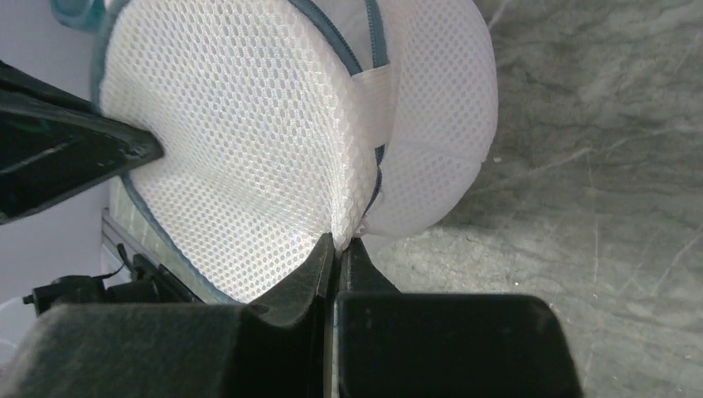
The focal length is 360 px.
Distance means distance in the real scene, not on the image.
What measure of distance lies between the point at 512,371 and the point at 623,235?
0.611 feet

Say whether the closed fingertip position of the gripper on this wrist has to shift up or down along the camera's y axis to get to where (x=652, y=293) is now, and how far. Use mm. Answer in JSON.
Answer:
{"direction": "down", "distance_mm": 27}

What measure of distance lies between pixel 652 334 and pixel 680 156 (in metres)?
0.08

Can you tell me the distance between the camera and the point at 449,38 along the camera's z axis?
0.15 m

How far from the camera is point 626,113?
17.0 cm

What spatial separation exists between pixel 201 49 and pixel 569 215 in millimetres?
193

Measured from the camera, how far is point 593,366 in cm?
18.6

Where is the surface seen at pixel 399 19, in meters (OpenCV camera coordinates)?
(0.017, -0.071, 0.143)

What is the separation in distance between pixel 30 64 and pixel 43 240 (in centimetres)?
31.1

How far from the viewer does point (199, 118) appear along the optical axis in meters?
0.16

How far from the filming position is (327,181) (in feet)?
0.45

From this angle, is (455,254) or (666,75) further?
(455,254)

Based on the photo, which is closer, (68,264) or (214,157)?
(214,157)

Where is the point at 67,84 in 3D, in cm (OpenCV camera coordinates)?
(-50.6, -19.7, 61.9)

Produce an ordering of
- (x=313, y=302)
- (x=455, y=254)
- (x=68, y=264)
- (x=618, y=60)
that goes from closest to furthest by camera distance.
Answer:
(x=313, y=302) < (x=618, y=60) < (x=455, y=254) < (x=68, y=264)

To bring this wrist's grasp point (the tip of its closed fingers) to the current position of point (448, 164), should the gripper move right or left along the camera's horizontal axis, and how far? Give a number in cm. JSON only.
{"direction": "right", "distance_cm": 4.5}

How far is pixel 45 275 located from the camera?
67.4 cm

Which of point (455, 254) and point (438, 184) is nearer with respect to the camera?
point (438, 184)

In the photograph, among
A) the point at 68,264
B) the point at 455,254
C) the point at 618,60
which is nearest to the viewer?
the point at 618,60

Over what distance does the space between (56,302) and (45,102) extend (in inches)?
15.07

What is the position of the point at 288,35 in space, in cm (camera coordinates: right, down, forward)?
(-2.3, -5.4, 11.9)

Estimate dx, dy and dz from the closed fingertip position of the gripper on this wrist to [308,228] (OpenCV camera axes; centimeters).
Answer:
(-1.6, -0.5, 0.8)

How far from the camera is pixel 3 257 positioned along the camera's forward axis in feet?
2.04

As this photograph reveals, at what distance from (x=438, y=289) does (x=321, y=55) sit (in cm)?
17.9

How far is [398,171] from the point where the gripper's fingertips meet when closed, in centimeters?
3.8

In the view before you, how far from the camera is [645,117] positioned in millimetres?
166

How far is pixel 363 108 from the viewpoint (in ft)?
0.40
